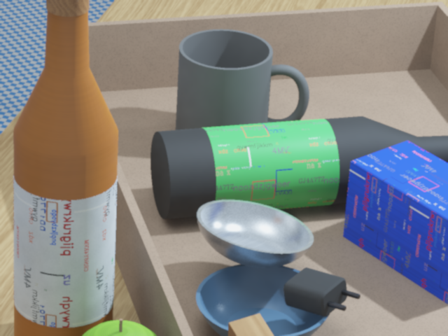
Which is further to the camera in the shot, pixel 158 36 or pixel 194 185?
pixel 158 36

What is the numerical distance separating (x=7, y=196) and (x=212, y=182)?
0.19 m

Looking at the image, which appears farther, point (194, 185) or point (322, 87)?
point (322, 87)

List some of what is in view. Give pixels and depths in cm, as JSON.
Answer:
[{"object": "mug", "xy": [227, 86], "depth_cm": 162.0}, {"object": "bowl", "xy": [253, 297], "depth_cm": 144.7}]

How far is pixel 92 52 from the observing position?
5.732 ft

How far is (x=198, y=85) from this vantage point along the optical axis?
1627 millimetres

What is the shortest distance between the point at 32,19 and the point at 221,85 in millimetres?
2409

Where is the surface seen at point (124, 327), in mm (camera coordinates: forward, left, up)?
(1302, 72, -115)

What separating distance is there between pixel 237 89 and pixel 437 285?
276 millimetres

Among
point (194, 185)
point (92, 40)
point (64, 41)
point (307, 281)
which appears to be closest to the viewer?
point (64, 41)

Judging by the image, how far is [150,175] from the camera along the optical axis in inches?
64.20

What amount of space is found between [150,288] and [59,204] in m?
0.12

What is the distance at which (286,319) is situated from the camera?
143.1cm

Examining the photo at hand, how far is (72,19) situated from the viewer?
1251 millimetres

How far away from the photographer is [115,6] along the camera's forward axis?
6.425 feet

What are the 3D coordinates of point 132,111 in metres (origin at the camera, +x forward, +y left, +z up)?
(1.738, 0.088, 0.054)

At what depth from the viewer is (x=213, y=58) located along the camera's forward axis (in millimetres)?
1696

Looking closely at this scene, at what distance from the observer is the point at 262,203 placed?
1.55m
